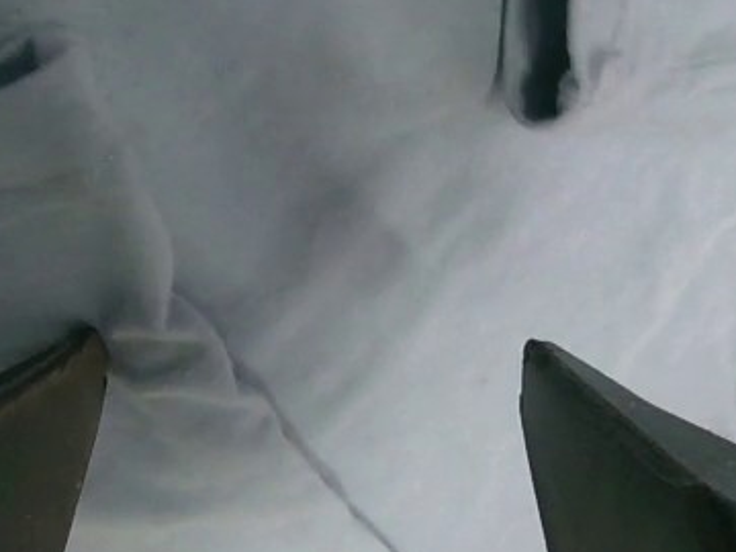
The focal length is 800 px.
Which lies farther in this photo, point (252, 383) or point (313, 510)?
point (313, 510)

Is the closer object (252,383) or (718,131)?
(252,383)

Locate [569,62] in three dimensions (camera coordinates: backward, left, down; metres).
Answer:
(-0.172, -0.043, -0.046)

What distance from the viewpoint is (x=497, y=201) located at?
192mm

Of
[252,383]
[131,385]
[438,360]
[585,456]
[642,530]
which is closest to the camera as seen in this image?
[642,530]

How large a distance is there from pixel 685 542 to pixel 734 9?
0.160m

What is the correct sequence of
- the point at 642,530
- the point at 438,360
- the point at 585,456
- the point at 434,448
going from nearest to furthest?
the point at 642,530 < the point at 585,456 < the point at 438,360 < the point at 434,448

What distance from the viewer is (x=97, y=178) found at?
0.419ft

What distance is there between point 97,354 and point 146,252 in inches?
0.90

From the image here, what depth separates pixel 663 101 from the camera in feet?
0.669

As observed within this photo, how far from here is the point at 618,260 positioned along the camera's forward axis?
242 mm

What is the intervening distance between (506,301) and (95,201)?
12.5cm

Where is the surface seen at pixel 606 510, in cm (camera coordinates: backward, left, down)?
(-10.2, -3.0, 3.0)

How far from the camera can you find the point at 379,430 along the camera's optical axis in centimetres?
22.7

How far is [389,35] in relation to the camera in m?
0.145

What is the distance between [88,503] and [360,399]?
72 mm

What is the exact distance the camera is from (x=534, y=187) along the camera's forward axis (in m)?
0.197

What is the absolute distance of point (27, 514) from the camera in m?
0.116

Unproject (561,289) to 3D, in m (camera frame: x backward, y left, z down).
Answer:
(-0.233, -0.056, 0.004)

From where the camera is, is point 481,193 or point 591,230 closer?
point 481,193

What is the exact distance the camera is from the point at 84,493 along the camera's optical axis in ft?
0.576

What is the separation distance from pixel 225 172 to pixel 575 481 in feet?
0.257

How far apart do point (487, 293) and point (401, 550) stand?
11.8 centimetres
